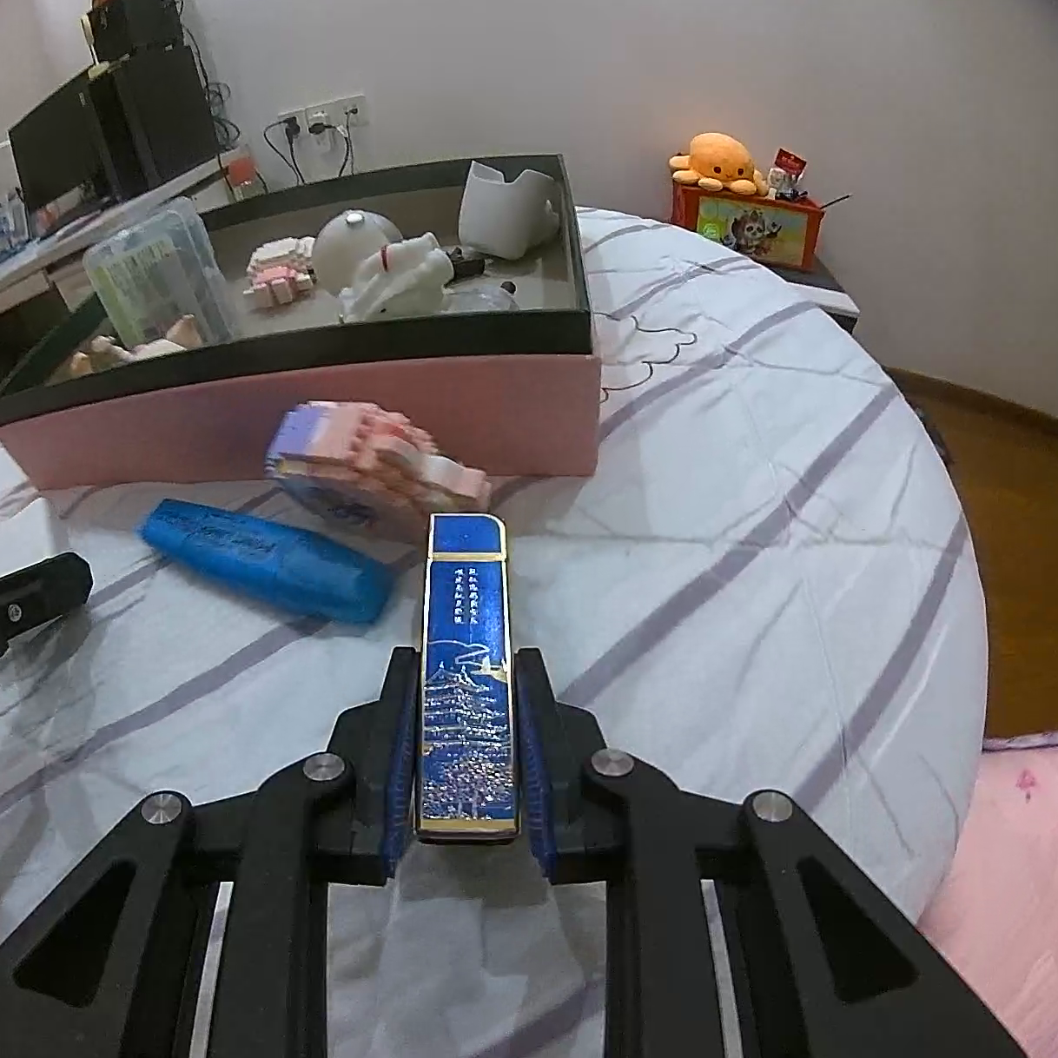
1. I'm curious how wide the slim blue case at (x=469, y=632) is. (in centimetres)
around 1.8cm
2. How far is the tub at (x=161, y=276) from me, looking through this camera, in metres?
around 0.211m
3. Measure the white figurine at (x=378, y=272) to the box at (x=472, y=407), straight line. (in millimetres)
around 89mm
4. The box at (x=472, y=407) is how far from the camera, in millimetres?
around 157mm
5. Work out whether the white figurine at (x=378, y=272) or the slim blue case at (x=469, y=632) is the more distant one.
the white figurine
